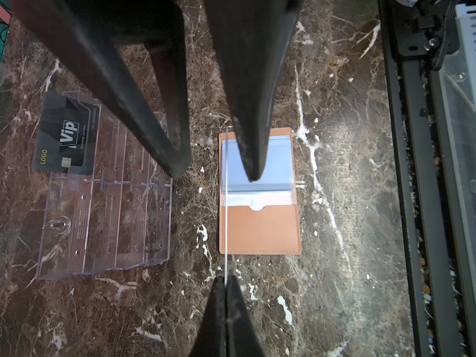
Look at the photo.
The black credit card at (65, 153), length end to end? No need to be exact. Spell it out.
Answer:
eighty-six millimetres
